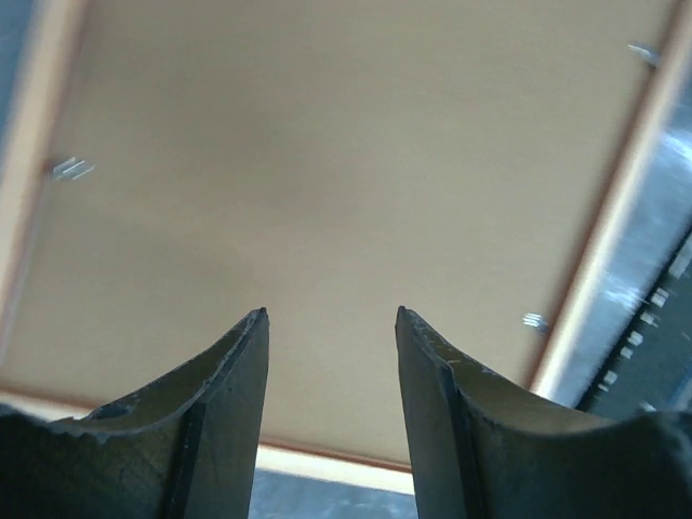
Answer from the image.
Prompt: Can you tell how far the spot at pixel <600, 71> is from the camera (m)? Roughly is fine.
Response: 0.29 m

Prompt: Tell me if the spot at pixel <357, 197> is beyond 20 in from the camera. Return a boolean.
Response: False

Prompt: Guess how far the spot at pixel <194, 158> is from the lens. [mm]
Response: 248 mm

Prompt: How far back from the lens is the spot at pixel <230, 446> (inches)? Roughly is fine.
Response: 3 in

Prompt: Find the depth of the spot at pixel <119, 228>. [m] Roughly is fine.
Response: 0.24 m

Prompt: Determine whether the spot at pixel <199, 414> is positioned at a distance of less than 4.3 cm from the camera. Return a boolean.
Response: False

